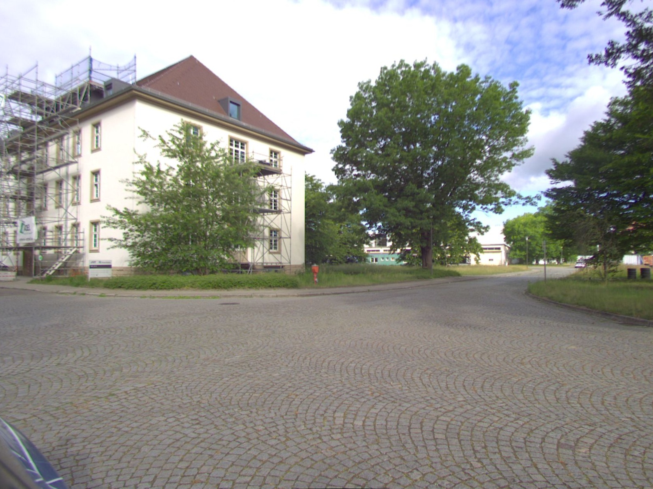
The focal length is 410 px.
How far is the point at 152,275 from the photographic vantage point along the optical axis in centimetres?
2301

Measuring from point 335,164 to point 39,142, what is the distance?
25387mm

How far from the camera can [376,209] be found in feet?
95.0

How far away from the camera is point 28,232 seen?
93.8 ft

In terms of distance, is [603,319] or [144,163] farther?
[144,163]

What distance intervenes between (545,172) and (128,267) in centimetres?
2642

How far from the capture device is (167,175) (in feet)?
79.0

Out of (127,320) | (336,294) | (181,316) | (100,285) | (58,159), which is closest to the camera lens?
(127,320)

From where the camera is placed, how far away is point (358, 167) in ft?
121

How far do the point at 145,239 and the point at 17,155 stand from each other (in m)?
17.8

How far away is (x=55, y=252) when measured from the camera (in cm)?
3335

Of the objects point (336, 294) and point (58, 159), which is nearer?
point (336, 294)

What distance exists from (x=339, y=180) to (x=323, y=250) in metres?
13.0

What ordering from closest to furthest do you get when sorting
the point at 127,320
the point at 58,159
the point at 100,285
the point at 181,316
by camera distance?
the point at 127,320 < the point at 181,316 < the point at 100,285 < the point at 58,159

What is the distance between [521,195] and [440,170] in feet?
22.6

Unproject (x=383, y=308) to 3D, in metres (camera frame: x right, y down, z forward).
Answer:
(1.82, 1.97, 12.80)

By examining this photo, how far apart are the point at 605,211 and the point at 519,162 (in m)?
11.8

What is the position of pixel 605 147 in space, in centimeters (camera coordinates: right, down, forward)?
(1677, -567, 2378)

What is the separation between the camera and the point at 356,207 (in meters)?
32.1

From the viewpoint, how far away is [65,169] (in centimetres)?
3264

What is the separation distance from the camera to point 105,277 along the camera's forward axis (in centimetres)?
2501

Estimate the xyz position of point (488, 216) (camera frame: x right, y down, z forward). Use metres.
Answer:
(16.10, -2.71, 39.66)
